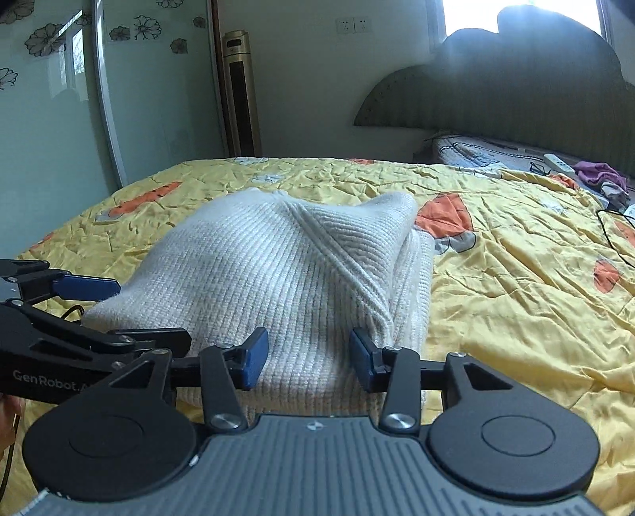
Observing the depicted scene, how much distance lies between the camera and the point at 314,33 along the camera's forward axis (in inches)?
44.25

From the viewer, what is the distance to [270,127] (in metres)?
1.435

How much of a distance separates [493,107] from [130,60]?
1595 mm

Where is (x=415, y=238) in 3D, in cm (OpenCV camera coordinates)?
(7.9, -2.1, 21.8)

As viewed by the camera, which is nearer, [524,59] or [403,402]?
[403,402]

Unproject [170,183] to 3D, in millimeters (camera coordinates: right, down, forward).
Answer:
(-340, -195, 632)

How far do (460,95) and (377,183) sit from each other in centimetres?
101.6

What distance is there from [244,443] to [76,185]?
3.717 ft

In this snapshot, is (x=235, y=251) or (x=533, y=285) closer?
(x=235, y=251)

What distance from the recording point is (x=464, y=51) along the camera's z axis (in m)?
0.950

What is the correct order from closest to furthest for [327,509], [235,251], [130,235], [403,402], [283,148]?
1. [327,509]
2. [403,402]
3. [235,251]
4. [130,235]
5. [283,148]

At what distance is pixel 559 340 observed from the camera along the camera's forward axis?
0.585 ft

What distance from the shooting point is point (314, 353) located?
0.470ft

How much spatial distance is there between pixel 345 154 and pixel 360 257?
1379 mm

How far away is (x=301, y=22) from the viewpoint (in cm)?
110.3

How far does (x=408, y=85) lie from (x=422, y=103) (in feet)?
0.344

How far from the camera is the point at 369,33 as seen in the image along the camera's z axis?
1.065 m

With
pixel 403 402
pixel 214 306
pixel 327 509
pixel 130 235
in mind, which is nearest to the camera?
pixel 327 509

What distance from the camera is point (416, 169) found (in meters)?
0.598

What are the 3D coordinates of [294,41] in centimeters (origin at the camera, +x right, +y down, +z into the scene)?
(-9.4, -111.9, 116.9)

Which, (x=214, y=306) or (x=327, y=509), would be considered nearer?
(x=327, y=509)

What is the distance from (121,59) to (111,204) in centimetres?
73.9

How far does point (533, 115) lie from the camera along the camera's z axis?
3.219 feet
